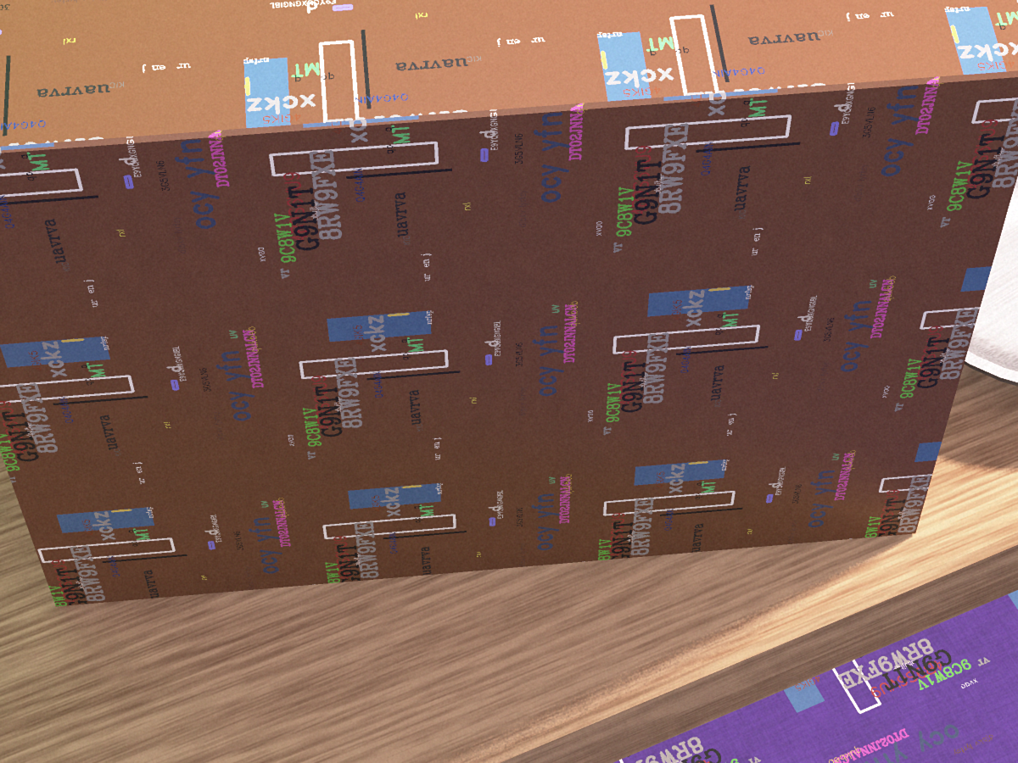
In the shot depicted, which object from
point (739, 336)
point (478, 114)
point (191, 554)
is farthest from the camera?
point (191, 554)

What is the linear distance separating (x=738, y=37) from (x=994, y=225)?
6.8 cm

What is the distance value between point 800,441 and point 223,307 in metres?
0.14

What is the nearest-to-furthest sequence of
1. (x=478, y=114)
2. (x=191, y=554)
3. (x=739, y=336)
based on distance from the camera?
(x=478, y=114) < (x=739, y=336) < (x=191, y=554)

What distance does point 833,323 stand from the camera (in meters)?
0.45

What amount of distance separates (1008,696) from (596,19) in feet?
3.72

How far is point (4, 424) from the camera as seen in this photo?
44.8cm

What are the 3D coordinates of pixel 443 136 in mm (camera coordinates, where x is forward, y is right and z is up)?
(388, -12, 43)

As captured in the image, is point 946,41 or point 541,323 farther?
point 541,323

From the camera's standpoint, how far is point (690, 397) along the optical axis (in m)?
0.46

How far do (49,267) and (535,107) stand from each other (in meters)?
0.10

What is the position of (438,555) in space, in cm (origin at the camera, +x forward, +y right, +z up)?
(50.7, -1.6, -4.0)

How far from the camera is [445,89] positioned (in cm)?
38.7

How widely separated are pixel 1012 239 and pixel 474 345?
18.8cm

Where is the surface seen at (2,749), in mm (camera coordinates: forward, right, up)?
(490, -113, -82)

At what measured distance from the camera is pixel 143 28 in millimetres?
396

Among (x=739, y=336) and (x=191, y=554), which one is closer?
(x=739, y=336)

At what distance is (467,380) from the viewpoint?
45.0 centimetres

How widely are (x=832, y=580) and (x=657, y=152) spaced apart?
15.4cm

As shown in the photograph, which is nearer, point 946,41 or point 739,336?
point 946,41

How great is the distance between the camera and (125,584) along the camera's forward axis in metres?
0.50

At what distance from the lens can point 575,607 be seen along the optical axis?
510mm

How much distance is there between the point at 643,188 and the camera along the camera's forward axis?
0.41m
